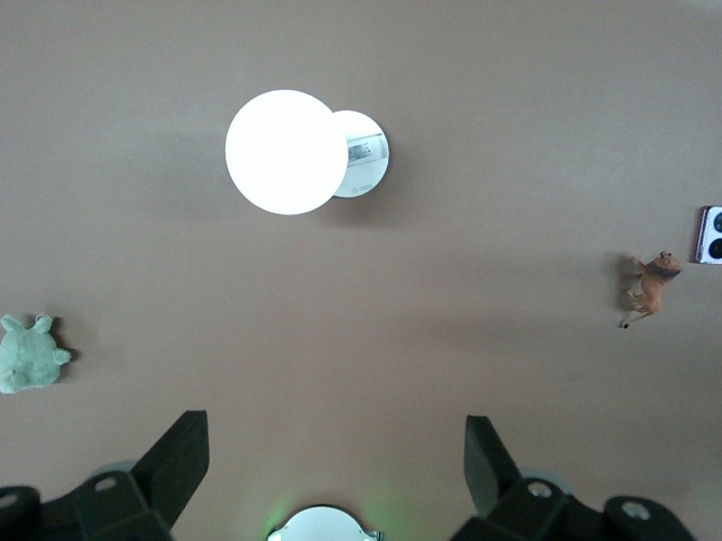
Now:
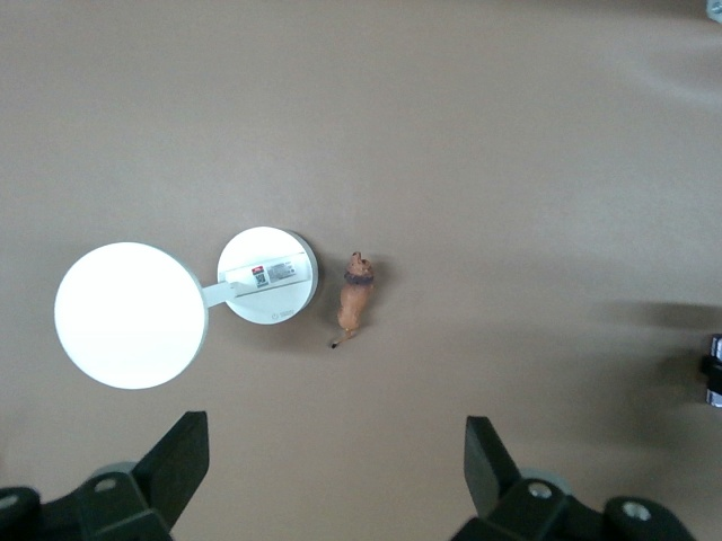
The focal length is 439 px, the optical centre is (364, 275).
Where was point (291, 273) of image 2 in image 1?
[368, 153]
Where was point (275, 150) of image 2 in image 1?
[352, 44]
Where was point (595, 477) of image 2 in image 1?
[607, 326]
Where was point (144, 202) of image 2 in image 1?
[230, 90]
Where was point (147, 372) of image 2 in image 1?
[300, 199]
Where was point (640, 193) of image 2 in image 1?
[656, 89]
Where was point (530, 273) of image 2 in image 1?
[565, 157]
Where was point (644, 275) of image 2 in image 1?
[655, 159]
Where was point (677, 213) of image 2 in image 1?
[684, 106]
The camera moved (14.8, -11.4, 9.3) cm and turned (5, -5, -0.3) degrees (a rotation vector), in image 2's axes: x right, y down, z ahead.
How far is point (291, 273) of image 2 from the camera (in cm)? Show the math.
Match in image 1: (368, 153)
Lens distortion: small
Without the rotation = (368, 153) rotated by (-5, 5, 0.3) degrees = (407, 193)
Parallax in x = 407 - 291 = 116 px
Pixels from centre = 407 - 364 = 43 px
Depth = (focal length * move right - pixels from centre * move ahead) / parallax = (439 * 14.8 - 43 * 9.3) / 116 = (6497.2 - 399.9) / 116 = 6097.3 / 116 = 52.6 cm
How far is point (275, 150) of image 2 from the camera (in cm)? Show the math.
Match in image 1: (352, 44)
Lens distortion: small
Without the rotation = (352, 44) rotated by (-5, 5, 0.3) degrees = (391, 91)
Parallax in x = 391 - 275 = 116 px
Pixels from centre = 391 - 364 = 27 px
Depth = (focal length * move right - pixels from centre * move ahead) / parallax = (439 * 14.8 - 27 * 9.3) / 116 = (6497.2 - 251.1) / 116 = 6246.1 / 116 = 53.8 cm
